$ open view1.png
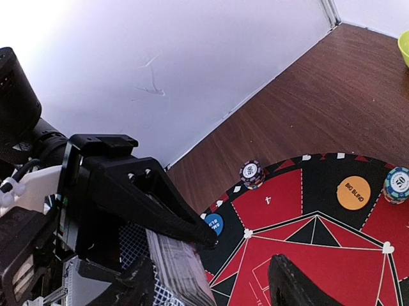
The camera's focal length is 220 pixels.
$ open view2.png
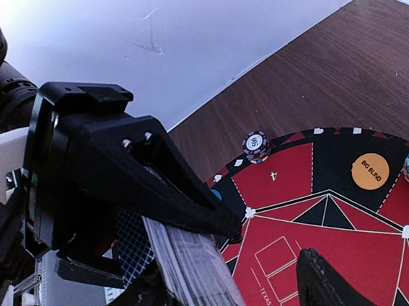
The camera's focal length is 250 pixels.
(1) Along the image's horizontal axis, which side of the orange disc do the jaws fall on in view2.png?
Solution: left
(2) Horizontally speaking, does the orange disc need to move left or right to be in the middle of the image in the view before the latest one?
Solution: left
